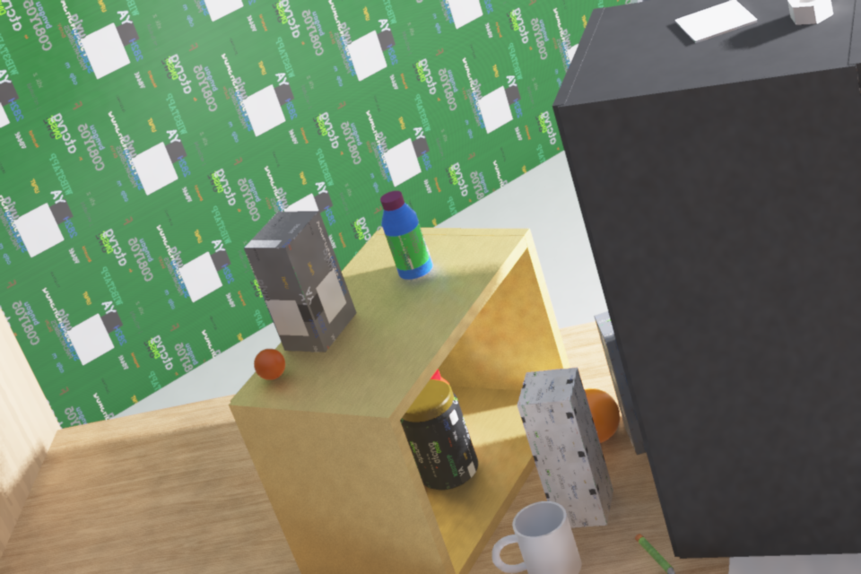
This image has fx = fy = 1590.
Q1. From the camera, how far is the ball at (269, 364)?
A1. About 6.5 ft

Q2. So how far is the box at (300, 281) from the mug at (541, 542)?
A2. About 1.4 ft

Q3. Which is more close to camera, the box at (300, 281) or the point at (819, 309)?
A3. The point at (819, 309)

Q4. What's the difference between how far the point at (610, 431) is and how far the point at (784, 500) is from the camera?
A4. About 1.0 ft

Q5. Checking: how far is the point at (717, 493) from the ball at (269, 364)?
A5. About 1.9 ft

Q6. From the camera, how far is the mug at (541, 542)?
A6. About 6.3 ft

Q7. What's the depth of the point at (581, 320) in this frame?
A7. About 12.8 ft

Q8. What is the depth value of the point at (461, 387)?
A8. About 7.7 ft

